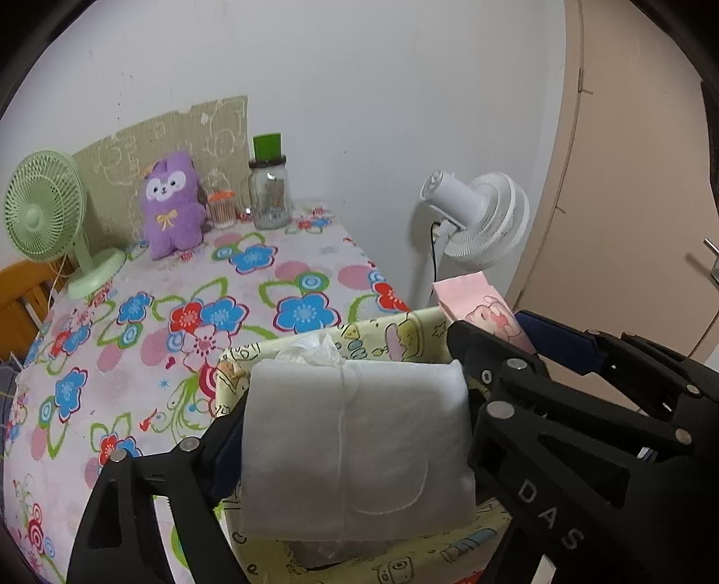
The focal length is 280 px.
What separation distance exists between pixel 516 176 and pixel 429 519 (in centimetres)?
106.3

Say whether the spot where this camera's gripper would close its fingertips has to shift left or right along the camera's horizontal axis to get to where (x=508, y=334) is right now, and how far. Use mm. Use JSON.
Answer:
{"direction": "right", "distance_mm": 73}

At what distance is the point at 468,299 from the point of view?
0.131 m

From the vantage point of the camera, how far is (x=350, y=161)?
60.7cm

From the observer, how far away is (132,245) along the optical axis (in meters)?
0.477

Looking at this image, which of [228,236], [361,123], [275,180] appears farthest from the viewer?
[361,123]

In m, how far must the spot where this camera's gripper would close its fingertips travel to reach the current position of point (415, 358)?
0.095

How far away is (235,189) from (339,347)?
54.6cm

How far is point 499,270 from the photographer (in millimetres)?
1094

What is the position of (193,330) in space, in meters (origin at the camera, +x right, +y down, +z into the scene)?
(-0.212, 0.021, 0.302)

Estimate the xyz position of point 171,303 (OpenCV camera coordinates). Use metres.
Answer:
(-0.280, -0.015, 0.336)

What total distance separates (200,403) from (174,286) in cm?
23.6

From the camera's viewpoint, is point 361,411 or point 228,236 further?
point 228,236

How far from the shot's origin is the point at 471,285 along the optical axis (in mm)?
138

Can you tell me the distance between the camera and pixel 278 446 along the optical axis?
75mm

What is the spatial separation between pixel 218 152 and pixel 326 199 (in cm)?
29.8

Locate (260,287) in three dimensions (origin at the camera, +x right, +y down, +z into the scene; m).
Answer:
(-0.142, -0.037, 0.369)

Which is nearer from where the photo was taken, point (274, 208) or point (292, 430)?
point (292, 430)

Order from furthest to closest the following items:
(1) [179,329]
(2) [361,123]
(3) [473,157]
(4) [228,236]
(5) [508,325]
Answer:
1. (3) [473,157]
2. (2) [361,123]
3. (4) [228,236]
4. (1) [179,329]
5. (5) [508,325]

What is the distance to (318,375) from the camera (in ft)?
0.284

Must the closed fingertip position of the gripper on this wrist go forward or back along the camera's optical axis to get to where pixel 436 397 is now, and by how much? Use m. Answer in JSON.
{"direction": "back", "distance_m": 0.044}

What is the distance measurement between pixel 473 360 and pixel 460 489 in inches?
2.01

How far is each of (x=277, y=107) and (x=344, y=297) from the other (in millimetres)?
463

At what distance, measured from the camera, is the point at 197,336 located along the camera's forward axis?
0.971ft

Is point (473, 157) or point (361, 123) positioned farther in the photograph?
point (473, 157)

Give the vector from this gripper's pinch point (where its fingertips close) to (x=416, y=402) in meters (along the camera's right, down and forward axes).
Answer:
(0.018, -0.006, -0.045)

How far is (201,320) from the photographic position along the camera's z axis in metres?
0.315
